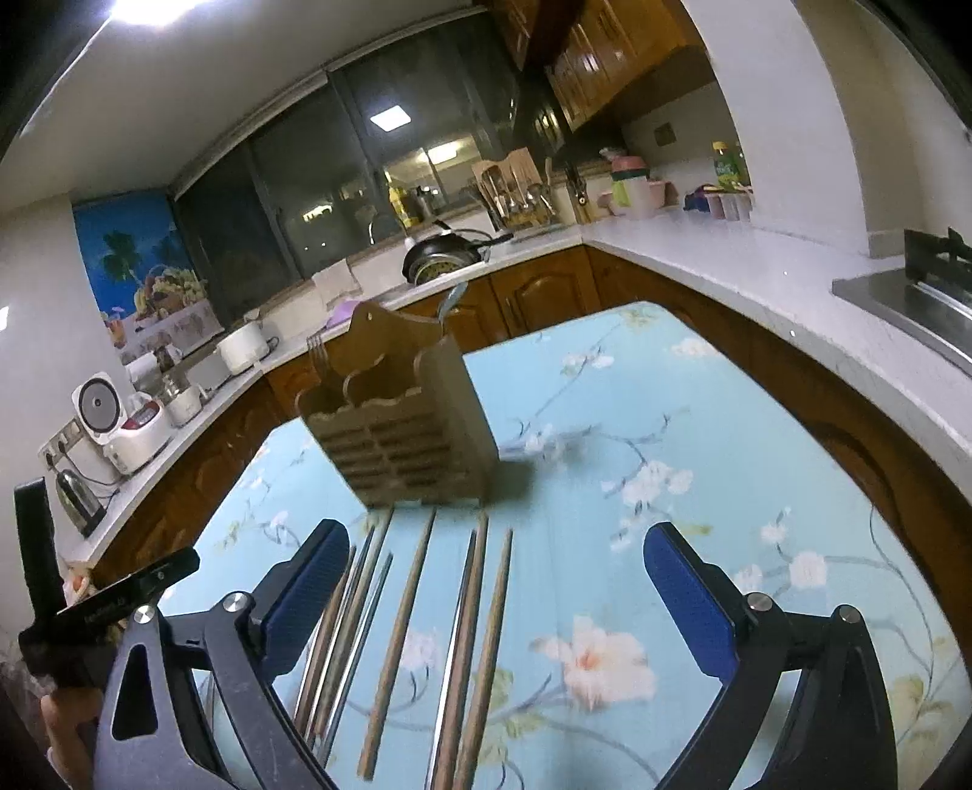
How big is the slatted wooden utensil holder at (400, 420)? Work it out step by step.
Physical size ≈ 18.3 cm
Edge pixels: (352, 315), (427, 502)
Size in the image = √((427 − 352)² + (502 − 315)²) = 201 px
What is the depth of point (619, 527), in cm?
24.1
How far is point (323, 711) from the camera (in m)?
0.18
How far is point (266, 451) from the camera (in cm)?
63.1
